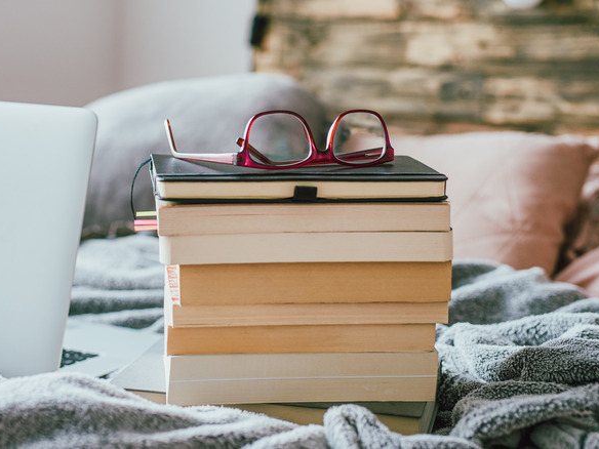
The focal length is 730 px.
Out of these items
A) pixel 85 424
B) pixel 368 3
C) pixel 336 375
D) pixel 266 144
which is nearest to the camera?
pixel 85 424

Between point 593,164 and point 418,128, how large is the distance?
0.56 meters

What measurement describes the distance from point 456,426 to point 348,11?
5.56ft

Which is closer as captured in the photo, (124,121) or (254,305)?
(254,305)

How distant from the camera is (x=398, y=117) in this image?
82.0 inches

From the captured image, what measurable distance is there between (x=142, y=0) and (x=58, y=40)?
376 mm

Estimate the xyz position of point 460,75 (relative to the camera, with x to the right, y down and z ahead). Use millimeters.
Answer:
(434, -404, 1995)

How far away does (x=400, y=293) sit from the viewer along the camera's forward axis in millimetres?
656

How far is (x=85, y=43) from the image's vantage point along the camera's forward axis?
255 cm

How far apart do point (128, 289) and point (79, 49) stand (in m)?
1.52

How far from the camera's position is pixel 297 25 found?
2.21m

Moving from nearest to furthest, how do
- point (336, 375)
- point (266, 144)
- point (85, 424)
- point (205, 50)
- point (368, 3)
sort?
point (85, 424)
point (336, 375)
point (266, 144)
point (368, 3)
point (205, 50)

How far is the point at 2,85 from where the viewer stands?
2188mm

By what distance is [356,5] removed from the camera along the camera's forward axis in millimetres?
2111

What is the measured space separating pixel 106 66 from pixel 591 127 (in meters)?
1.69

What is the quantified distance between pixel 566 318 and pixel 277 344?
1.40 ft

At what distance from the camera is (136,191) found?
166 centimetres

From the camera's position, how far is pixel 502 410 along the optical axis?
2.01ft

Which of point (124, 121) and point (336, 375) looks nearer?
point (336, 375)

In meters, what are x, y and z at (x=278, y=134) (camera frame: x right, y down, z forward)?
(-0.05, -0.19, 1.57)

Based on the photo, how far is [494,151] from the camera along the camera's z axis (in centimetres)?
153

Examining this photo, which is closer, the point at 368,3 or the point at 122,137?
the point at 122,137

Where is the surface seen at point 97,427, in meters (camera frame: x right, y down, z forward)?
(-0.16, 0.16, 0.56)
